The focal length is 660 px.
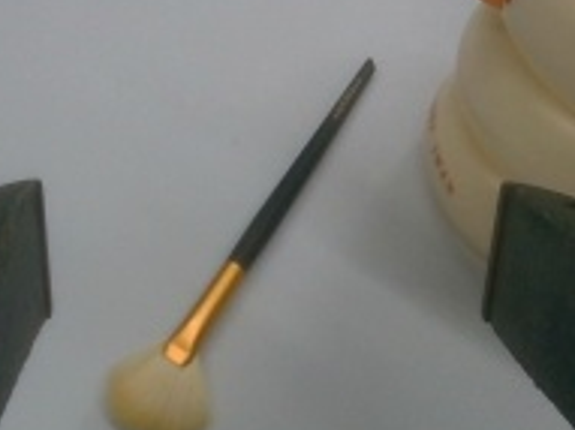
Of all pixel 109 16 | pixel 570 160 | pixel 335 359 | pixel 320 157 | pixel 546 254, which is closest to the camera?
pixel 546 254

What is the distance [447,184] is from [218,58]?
0.338 ft

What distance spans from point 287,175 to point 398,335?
6.3 centimetres

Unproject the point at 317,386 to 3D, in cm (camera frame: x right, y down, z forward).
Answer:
(0.8, 4.8, 18.9)

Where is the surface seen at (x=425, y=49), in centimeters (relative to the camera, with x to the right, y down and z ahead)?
(5.6, -6.8, 27.4)

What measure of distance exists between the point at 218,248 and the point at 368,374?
0.059 meters

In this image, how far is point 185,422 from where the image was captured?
0.577ft

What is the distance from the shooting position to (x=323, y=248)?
8.46 inches

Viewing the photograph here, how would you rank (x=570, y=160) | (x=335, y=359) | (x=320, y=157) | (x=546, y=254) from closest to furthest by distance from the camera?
(x=546, y=254), (x=570, y=160), (x=335, y=359), (x=320, y=157)

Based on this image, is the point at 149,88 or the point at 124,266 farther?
the point at 149,88

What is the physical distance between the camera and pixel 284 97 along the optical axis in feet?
0.819

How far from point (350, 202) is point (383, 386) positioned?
2.46 inches

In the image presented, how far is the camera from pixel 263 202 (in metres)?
0.221

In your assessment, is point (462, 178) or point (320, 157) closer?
point (462, 178)

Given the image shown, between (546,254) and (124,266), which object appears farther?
(124,266)

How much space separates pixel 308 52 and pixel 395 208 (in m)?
0.080

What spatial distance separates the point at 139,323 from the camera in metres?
0.192

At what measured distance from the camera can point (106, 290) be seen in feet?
0.644

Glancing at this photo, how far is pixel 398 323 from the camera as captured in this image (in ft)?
0.668

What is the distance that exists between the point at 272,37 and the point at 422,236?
0.106 metres

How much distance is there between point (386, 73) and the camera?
0.866 feet

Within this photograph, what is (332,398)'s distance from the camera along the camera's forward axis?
0.617 ft

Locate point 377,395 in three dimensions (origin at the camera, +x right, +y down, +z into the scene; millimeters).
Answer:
(24, 50, 190)
